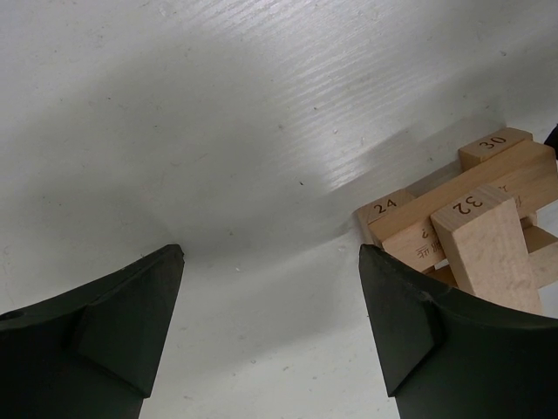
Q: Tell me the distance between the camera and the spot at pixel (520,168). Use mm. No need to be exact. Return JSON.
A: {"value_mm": 128}
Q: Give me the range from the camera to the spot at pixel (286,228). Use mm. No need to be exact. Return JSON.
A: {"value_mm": 154}
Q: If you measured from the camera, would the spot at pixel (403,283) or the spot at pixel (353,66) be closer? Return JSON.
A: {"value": "spot at pixel (403,283)"}
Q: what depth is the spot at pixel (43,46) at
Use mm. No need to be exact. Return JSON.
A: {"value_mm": 111}
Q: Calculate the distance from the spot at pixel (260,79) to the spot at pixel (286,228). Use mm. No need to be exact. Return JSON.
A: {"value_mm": 64}
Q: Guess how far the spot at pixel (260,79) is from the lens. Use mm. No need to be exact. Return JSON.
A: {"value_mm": 126}
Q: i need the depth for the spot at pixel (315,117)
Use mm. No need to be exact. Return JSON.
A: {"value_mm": 136}
